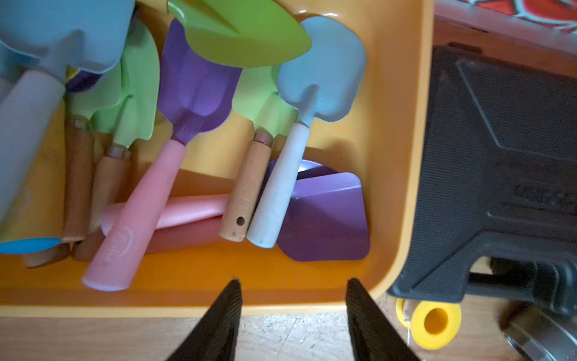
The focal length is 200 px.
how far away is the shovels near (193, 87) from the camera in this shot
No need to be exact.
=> 17 centimeters
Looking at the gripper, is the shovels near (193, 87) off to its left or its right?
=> Left
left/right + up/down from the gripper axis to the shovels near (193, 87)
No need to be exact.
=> 9 centimeters to the left, 7 centimeters up
